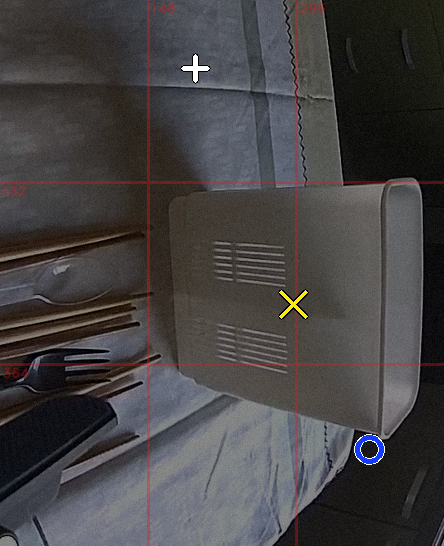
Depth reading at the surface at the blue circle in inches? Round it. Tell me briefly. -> About 43 inches.
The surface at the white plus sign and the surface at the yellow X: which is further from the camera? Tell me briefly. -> Farther: the surface at the white plus sign
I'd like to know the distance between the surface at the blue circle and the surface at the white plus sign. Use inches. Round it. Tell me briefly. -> Roughly 39 inches.
